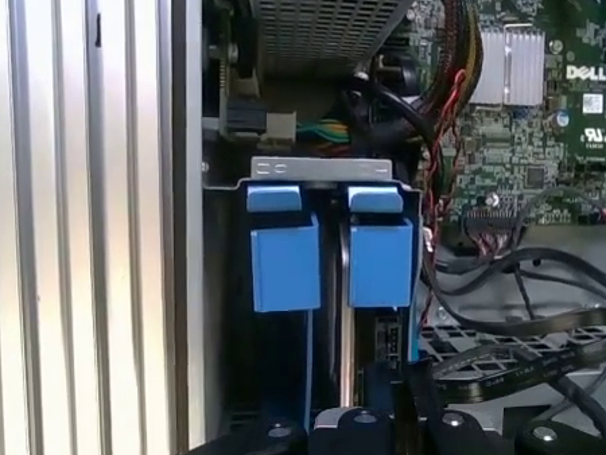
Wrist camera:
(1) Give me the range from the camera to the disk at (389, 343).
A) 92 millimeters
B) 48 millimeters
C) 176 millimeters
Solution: C
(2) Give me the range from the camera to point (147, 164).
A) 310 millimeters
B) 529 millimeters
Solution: A
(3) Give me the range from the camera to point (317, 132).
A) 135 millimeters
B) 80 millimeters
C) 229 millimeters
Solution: C
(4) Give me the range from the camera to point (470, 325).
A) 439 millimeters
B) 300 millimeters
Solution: B
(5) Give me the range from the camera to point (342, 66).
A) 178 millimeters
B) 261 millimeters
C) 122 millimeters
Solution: B
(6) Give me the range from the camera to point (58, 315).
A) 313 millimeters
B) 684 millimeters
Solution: A
